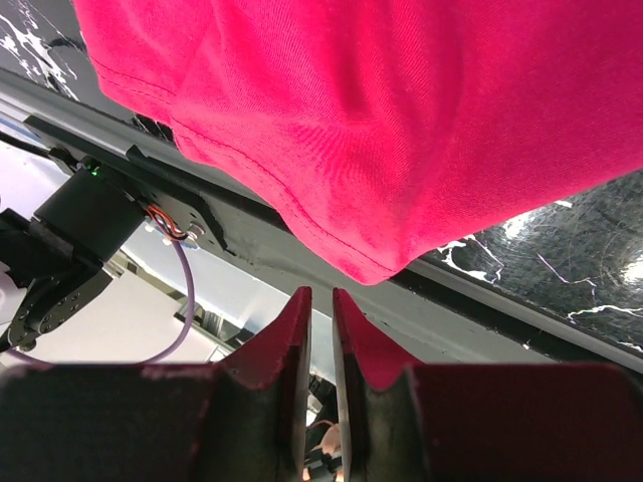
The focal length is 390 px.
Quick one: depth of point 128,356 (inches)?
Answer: About 86.4 in from the camera.
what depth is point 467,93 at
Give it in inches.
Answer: Depth: 3.8 in.
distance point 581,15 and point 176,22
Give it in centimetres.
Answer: My estimate is 12.0 cm.
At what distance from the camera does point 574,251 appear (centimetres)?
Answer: Approximately 12.9 cm.
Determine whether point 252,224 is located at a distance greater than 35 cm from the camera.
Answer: Nope
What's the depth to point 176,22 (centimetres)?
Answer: Around 13.3 cm.
